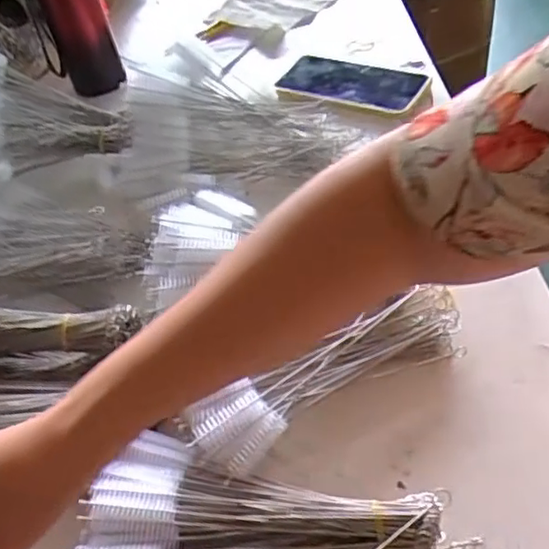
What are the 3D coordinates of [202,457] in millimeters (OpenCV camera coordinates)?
(-46, 116, 377)

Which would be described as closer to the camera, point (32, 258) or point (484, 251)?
point (484, 251)

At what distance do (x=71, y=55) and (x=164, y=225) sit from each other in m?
0.373

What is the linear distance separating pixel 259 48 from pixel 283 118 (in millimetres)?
184

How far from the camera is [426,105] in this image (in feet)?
2.102

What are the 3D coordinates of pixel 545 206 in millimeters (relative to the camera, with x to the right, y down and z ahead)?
(116, -29, 268)

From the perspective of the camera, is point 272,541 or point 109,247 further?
point 109,247

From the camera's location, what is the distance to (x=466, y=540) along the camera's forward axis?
1.166 ft

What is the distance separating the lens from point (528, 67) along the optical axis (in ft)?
0.828

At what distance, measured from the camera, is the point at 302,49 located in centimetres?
75.9

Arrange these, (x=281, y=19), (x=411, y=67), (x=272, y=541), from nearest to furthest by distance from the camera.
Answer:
(x=272, y=541), (x=411, y=67), (x=281, y=19)

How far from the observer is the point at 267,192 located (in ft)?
1.944

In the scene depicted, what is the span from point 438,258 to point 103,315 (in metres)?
0.246

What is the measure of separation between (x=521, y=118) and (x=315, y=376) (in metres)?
0.221

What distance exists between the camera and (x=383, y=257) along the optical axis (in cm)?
31.6

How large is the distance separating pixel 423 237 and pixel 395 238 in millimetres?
14

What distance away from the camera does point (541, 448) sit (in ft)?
1.293

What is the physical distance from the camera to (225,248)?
450 millimetres

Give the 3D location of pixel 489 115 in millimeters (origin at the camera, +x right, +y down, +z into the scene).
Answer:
(91, -67, 266)

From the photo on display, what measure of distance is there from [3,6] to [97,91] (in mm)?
163

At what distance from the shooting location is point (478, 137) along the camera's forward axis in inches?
10.63

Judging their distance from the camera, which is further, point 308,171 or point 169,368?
point 308,171

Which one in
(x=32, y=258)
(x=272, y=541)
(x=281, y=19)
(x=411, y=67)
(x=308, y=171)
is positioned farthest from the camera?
(x=281, y=19)
